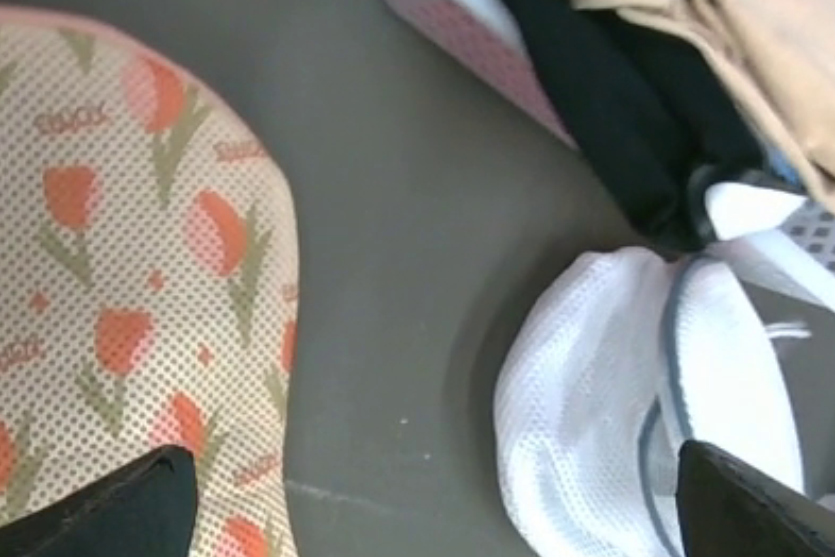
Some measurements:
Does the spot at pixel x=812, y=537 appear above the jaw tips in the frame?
No.
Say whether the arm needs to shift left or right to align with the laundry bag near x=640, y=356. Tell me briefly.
The laundry bag near x=640, y=356 is positioned to the gripper's right.
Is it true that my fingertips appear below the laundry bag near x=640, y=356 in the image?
Yes.
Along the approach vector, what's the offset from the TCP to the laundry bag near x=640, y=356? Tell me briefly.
The gripper's remaining advance to be level with the laundry bag near x=640, y=356 is 16.3 centimeters.
